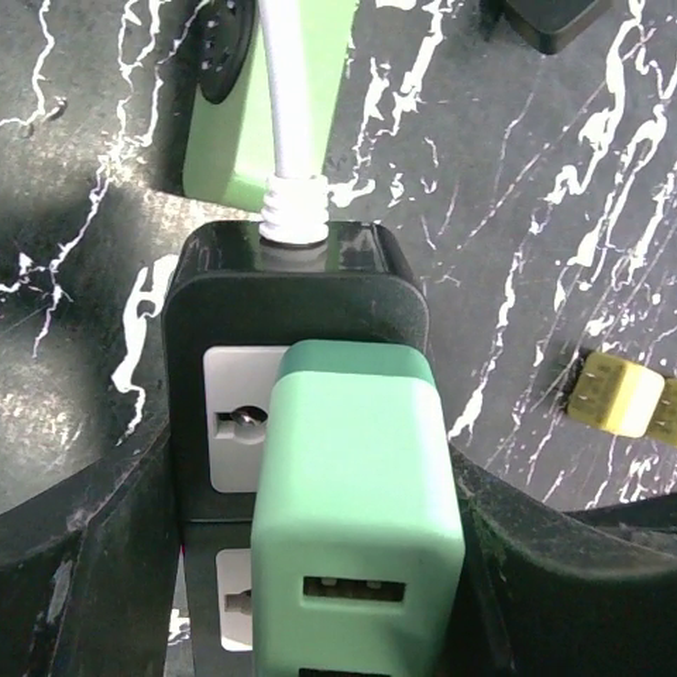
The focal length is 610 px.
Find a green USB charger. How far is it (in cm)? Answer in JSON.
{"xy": [357, 535], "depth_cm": 7.8}
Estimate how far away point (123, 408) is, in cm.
22.2
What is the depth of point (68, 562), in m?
0.063
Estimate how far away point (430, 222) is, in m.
0.268
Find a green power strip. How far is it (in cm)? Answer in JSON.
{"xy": [229, 148], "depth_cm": 17.4}
